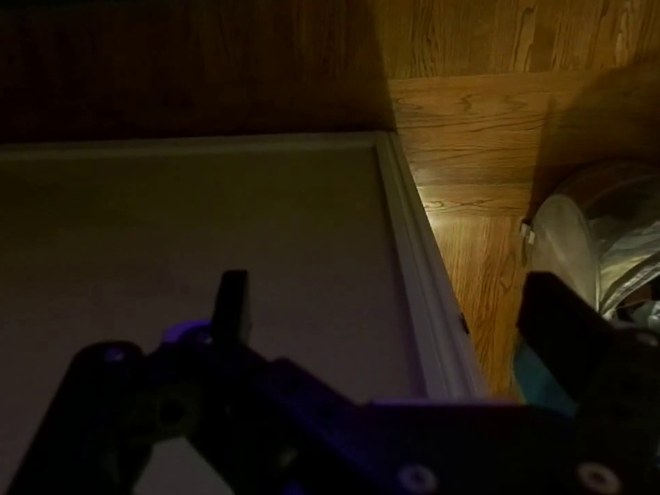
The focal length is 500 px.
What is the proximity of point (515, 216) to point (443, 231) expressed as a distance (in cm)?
22.5

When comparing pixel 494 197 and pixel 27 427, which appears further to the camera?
pixel 494 197

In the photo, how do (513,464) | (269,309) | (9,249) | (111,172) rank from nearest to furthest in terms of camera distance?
(513,464) → (269,309) → (9,249) → (111,172)

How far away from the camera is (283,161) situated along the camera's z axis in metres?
1.36

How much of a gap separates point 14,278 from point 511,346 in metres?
1.64

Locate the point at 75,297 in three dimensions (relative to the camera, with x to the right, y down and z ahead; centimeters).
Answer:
(-40.0, 7.8, 76.5)

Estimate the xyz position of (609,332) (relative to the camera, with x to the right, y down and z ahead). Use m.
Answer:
(0.070, 0.022, 0.133)

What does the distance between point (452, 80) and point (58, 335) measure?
1.24 metres

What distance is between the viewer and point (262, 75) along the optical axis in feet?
4.91

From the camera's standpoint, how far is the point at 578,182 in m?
1.49

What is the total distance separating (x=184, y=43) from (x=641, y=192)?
1310 mm

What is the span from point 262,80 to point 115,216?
2.190ft

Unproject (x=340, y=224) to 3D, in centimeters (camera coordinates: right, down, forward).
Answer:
(1.9, -4.4, 96.7)

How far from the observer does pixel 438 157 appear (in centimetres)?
157.9

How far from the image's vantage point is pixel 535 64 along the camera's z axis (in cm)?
145.4

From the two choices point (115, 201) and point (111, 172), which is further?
point (111, 172)

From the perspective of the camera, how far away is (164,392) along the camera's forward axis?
109mm

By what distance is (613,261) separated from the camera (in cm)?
120.5

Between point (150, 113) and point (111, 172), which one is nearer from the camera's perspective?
point (111, 172)

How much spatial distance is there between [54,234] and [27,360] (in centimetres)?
44.1

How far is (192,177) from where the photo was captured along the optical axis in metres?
1.29

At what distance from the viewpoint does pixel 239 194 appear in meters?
1.14

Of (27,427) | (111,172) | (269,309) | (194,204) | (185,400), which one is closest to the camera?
(185,400)
